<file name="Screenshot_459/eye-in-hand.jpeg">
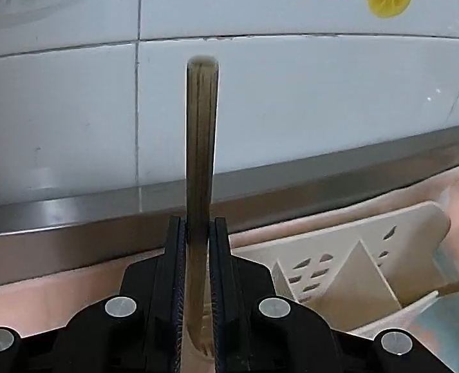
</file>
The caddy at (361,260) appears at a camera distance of 26 cm.
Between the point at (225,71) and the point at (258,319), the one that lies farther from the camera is the point at (225,71).
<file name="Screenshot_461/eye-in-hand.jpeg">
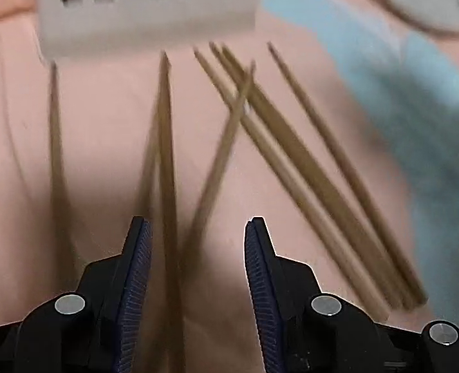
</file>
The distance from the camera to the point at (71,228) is 19 cm.
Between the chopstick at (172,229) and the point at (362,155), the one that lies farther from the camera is the point at (362,155).
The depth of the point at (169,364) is 16 cm.
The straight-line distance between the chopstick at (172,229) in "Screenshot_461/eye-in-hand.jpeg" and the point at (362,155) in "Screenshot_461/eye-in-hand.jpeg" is 14 cm.
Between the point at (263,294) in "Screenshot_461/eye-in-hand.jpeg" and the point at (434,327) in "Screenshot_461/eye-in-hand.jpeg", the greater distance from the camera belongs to the point at (263,294) in "Screenshot_461/eye-in-hand.jpeg".
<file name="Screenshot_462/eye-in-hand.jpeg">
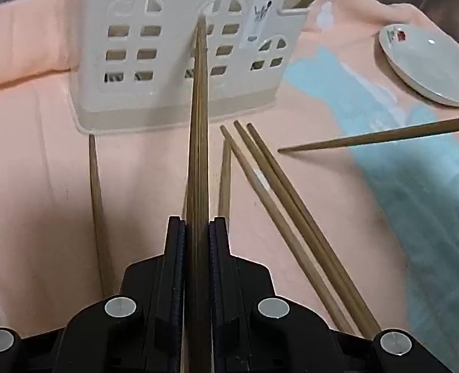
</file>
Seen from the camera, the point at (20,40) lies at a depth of 28 cm.
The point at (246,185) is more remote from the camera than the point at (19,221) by 7 cm.
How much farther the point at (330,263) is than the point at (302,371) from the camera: 21 cm.
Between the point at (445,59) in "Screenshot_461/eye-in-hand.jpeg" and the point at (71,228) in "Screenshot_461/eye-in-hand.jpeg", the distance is 42 cm.
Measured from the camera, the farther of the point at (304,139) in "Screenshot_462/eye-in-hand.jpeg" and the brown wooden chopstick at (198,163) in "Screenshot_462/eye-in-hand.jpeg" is the point at (304,139) in "Screenshot_462/eye-in-hand.jpeg".
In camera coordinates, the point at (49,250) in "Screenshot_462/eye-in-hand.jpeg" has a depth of 23 cm.
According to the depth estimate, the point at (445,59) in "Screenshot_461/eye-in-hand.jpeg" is 39 cm from the camera.
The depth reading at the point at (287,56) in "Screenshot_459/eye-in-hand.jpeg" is 24 cm.
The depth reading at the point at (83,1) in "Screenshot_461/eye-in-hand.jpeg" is 23 cm.
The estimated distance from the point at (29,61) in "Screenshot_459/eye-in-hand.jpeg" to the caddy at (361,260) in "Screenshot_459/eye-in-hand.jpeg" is 24 cm.
